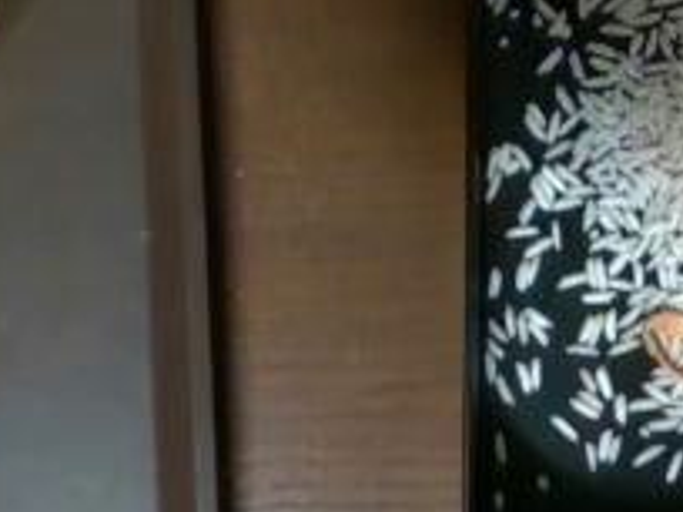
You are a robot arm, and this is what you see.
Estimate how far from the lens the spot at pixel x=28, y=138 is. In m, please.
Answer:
It's about 0.242 m away.
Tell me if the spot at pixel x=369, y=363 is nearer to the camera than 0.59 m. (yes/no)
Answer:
Yes
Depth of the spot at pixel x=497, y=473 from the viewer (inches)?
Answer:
I'd estimate 9.6 in.
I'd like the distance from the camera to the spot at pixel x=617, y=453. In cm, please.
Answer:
It's 24.4 cm away.
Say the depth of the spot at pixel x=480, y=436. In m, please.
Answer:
Estimated at 0.244 m.
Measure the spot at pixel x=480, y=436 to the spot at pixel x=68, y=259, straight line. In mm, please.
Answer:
My estimate is 99 mm.
